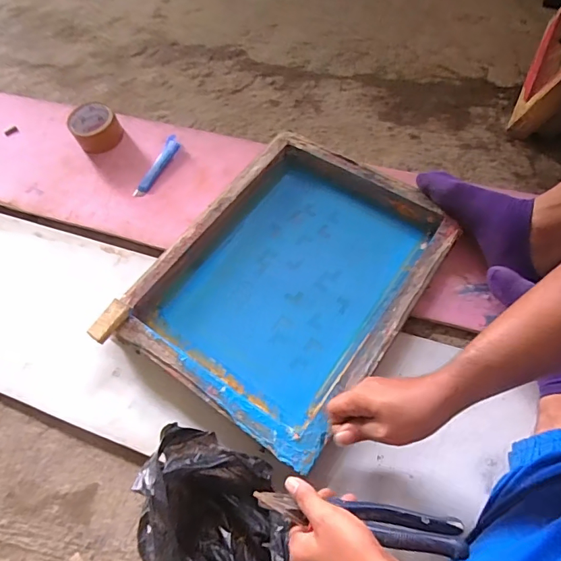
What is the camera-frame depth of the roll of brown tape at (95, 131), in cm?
84.0
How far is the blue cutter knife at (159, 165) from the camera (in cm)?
80.2
